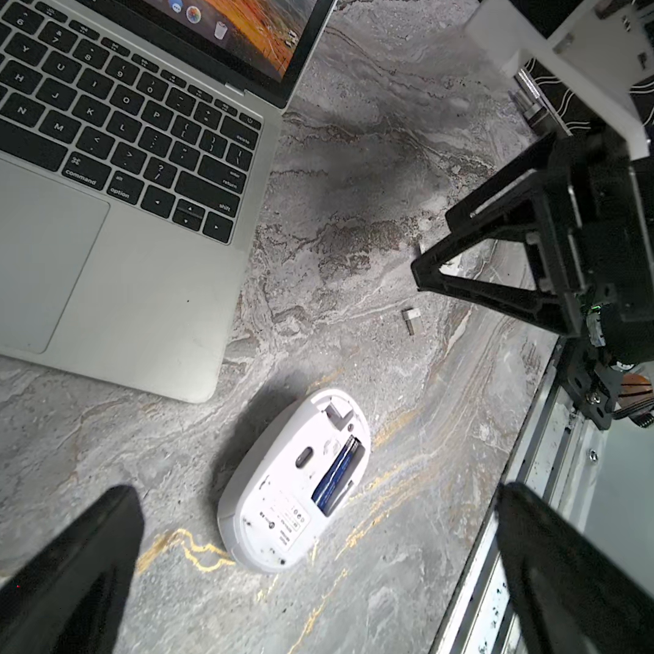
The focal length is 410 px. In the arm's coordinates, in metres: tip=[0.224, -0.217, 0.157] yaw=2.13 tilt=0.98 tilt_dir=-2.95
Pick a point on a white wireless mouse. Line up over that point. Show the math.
White wireless mouse: at (301, 469)
Spot straight below the gripper: (190, 490)
Offset right in the picture ≈ 0.052 m
Offset up in the picture ≈ 0.009 m
Picture right, in the arm's axes = (cos(yaw), sin(yaw)) = (cos(2.13), sin(2.13)) = (-0.531, 0.848)
Picture up, in the arm's axes = (-sin(yaw), cos(yaw)) = (-0.848, -0.531)
Move = offset right × picture right + offset up × picture up = 0.052 × (-0.531, 0.848) + 0.009 × (-0.848, -0.531) = (-0.035, 0.039) m
Goal = tip + move = (0.224, -0.217) + (-0.035, 0.039) = (0.189, -0.178) m
Length of the move = √((-0.035)² + 0.039²) = 0.052 m
Lined up before moving (within 0.02 m)? 0.052 ≥ 0.02, so no
